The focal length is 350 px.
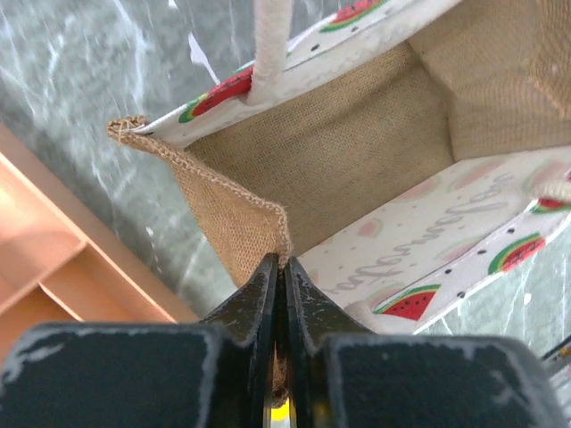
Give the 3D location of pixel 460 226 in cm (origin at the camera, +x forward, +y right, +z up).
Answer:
(21.4, 10.8, -0.6)

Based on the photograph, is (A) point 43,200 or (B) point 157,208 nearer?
(A) point 43,200

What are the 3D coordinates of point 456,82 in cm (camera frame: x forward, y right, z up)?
(24.7, 12.2, 9.5)

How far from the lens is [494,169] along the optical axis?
0.784 ft

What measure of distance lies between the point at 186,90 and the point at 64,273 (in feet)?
0.49

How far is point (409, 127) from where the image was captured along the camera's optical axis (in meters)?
0.29

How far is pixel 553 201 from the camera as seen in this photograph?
0.18 m

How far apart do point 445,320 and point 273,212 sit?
0.922 ft

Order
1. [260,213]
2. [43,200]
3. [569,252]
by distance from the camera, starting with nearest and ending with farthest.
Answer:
[260,213] < [43,200] < [569,252]

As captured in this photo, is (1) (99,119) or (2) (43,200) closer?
(2) (43,200)

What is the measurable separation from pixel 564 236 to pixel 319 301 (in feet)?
1.22

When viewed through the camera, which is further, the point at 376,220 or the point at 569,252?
the point at 569,252

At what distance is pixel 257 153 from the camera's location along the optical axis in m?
0.26

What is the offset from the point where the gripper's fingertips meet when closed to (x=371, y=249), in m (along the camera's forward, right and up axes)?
(0.095, 0.060, -0.004)

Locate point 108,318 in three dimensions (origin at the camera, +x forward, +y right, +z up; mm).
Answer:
(227, -116, -67)

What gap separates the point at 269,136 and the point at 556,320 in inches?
14.23

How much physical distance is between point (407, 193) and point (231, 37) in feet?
0.60

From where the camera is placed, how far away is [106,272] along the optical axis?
0.25 m

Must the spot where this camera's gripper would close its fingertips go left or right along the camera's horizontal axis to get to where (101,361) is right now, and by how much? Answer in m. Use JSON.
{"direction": "left", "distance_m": 0.018}

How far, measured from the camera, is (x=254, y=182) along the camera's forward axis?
10.51 inches

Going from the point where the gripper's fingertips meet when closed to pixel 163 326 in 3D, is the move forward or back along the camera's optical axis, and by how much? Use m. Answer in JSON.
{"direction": "back", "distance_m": 0.115}

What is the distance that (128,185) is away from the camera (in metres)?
0.26

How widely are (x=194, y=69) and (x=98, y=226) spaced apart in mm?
132

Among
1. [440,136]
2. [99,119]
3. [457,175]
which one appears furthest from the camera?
[440,136]

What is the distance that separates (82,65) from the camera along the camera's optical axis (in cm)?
23.6

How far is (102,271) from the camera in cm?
24.9

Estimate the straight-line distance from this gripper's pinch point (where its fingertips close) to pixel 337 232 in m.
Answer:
0.14
